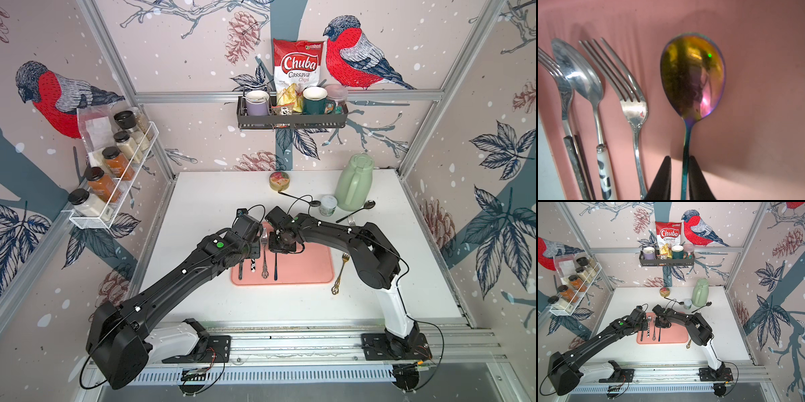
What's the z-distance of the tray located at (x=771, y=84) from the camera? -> 6.8cm
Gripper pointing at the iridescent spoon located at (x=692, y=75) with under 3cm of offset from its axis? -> no
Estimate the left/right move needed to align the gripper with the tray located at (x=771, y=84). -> right 5.4cm
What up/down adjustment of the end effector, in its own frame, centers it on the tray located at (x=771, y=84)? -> up 6.4cm
